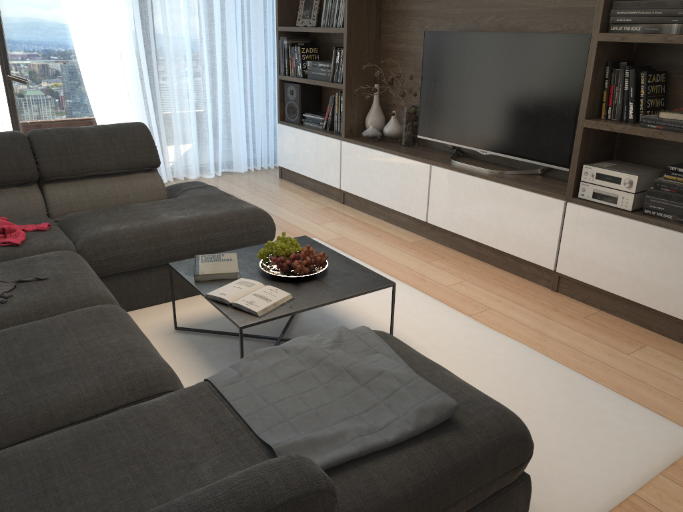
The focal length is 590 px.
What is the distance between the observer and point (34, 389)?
156 cm

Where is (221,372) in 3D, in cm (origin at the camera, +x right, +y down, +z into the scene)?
(-34, 33, 166)

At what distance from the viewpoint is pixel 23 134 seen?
10.3ft

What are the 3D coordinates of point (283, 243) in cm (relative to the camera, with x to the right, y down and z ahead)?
(-24, -5, 243)

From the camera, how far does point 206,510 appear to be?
0.85 meters

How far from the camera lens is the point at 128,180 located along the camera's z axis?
11.0ft

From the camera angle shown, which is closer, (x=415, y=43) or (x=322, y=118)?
(x=415, y=43)

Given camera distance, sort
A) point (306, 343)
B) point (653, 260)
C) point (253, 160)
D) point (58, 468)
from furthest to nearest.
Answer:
point (253, 160), point (653, 260), point (306, 343), point (58, 468)

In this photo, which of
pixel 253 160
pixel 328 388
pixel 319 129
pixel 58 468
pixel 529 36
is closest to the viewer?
pixel 58 468

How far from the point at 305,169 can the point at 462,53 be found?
183 centimetres

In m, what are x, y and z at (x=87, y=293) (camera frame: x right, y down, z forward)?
(-0.91, 0.13, 2.11)

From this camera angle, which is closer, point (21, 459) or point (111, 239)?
point (21, 459)

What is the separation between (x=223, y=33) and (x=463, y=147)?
2623 millimetres

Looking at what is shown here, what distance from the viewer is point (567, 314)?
2.95m

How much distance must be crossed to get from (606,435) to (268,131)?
4405mm

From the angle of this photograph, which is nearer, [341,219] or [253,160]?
[341,219]

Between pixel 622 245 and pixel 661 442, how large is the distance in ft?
3.53

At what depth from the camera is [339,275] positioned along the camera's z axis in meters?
2.48

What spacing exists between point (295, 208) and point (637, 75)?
2.58 meters

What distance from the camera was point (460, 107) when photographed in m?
3.74

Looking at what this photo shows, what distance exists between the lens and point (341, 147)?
14.9 ft

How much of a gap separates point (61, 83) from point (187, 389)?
4.22 meters

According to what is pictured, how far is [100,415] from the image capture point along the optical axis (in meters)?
1.53
